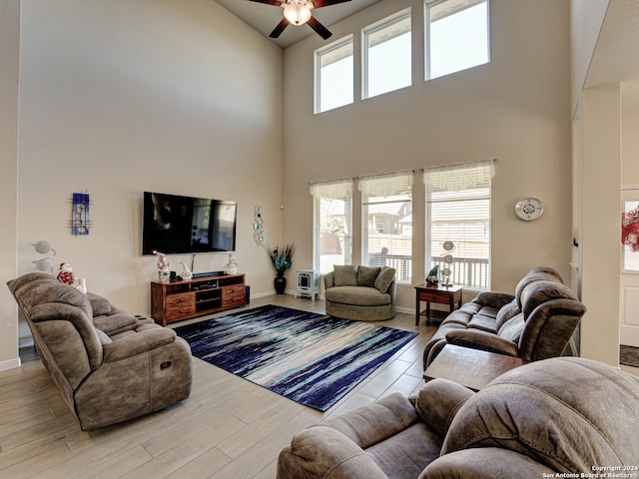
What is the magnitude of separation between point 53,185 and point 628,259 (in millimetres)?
7534

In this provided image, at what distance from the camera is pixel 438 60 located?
5242 mm

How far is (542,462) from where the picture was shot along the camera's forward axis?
621mm

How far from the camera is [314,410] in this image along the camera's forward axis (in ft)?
7.98

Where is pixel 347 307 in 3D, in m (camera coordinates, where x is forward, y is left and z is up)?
(5.05, -0.48, -1.15)

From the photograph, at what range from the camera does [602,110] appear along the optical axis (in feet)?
9.75

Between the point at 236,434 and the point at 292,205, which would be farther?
the point at 292,205

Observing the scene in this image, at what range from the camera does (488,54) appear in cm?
474

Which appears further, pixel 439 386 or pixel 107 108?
pixel 107 108

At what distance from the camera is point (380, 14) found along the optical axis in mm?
5777

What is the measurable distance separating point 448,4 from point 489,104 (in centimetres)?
205

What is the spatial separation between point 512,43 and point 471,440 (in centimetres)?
571

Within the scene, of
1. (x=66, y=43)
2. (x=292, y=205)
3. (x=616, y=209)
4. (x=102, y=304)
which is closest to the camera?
(x=616, y=209)

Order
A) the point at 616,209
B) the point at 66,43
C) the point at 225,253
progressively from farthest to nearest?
the point at 225,253 > the point at 66,43 > the point at 616,209

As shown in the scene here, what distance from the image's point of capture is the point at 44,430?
7.11 ft

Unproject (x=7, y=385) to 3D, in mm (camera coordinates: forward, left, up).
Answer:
(2777, 2892, -1356)

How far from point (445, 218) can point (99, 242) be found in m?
5.43

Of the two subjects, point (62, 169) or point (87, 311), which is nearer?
point (87, 311)

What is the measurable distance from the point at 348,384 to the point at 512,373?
225cm

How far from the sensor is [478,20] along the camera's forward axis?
493 centimetres

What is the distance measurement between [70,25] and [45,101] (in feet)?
3.83

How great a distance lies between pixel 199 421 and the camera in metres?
2.28

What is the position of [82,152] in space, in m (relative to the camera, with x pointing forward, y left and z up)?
(4.21, 3.33, 1.23)
